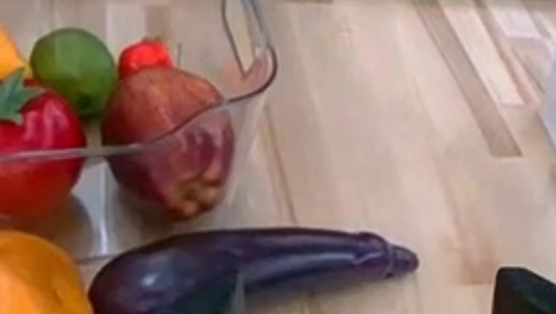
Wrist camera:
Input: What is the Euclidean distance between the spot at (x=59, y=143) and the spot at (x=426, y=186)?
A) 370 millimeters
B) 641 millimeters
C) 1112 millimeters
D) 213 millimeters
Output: D) 213 millimeters
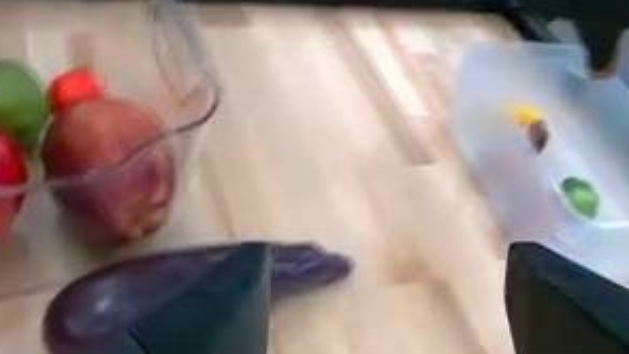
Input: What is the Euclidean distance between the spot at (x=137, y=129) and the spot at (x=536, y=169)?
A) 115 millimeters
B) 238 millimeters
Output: B) 238 millimeters
